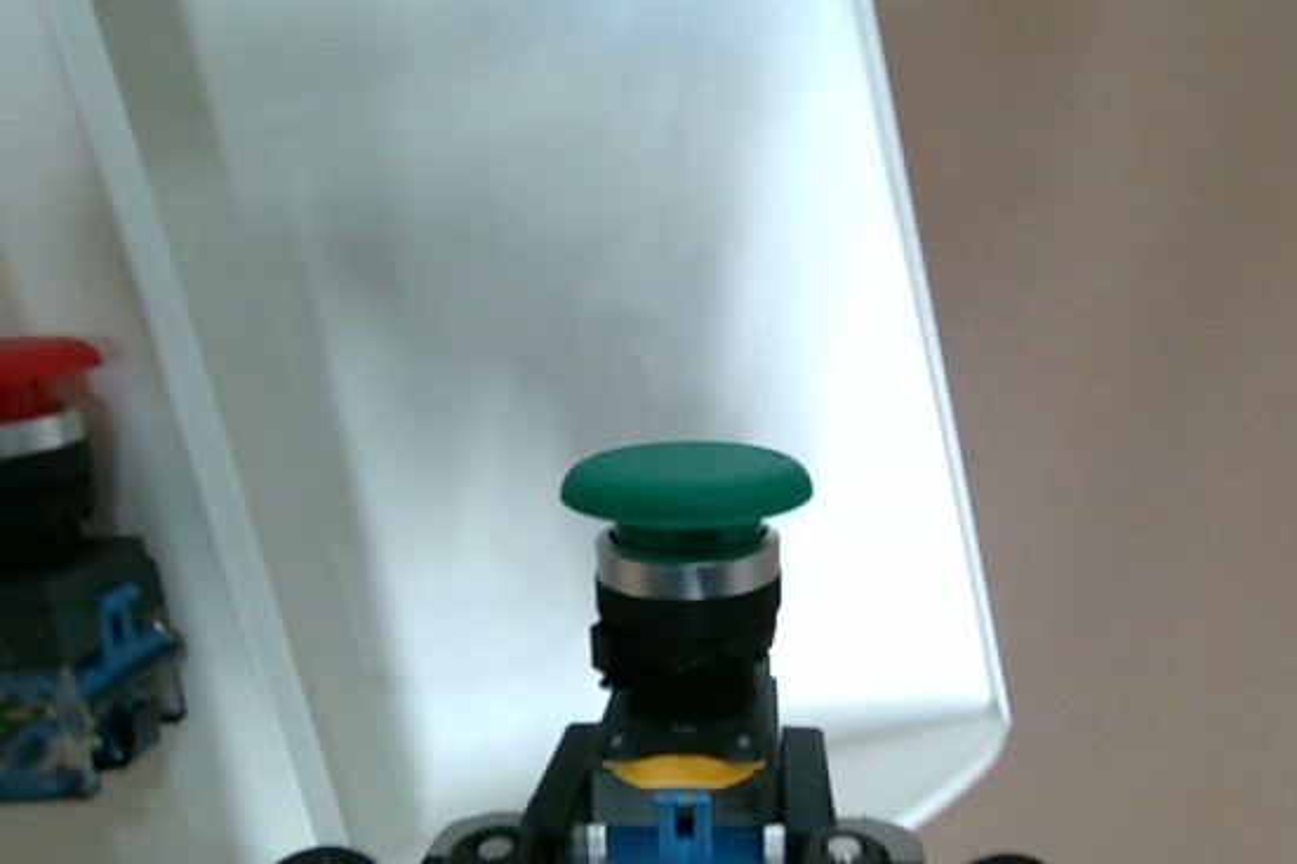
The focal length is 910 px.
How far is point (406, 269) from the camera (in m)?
0.236
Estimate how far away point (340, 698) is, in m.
0.247
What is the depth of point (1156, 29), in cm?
30.4
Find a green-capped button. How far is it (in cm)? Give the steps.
Pixel: (676, 497)
Edge pixels: (563, 500), (806, 500)
Span in the image = 806 − 563 = 243 px
Real span ≈ 3.9 cm
Distance = focal length × real span ÷ span in the image = 910 × 3.9 ÷ 243 = 14.6 cm
